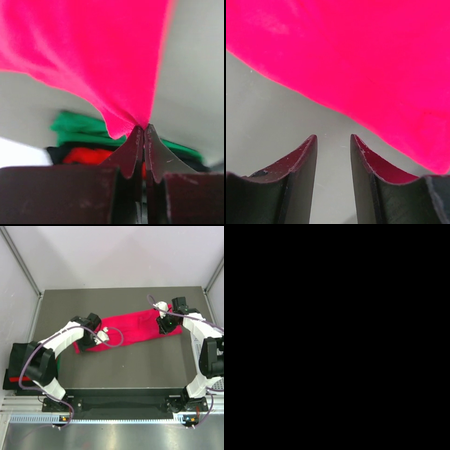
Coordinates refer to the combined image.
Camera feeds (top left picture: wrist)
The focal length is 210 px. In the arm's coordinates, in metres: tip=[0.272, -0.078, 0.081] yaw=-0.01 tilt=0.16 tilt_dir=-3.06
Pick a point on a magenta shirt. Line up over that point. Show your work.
Magenta shirt: at (64, 32)
Spot straight below the gripper: (156, 68)
Error right in the image ~ -0.069 m
Error up in the image ~ 0.039 m
Image right, in the arm's axes = (cos(yaw), sin(yaw)) = (cos(-0.01), sin(-0.01)) = (1.000, -0.010)
Image up, in the arm's axes = (-sin(yaw), cos(yaw)) = (0.010, 1.000)
Move = error right * image right + error up * image up = -0.069 * (1.000, -0.010) + 0.039 * (0.010, 1.000) = (-0.069, 0.040) m
Target = tip + move = (0.272, -0.078) + (-0.069, 0.040) = (0.203, -0.038) m
Length of the move = sqrt((-0.069)**2 + 0.040**2) = 0.080 m
Lined up before the move (within 0.02 m)? 0.080 >= 0.02, so no
